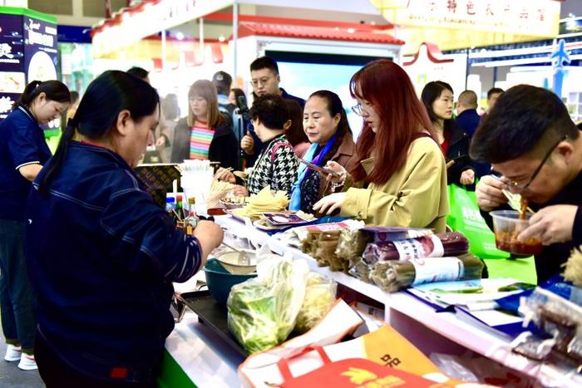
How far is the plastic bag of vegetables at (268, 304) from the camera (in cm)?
158.5
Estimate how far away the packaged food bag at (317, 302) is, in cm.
163.0
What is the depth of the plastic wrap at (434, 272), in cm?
157.4
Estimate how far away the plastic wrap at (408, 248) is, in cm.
164.3
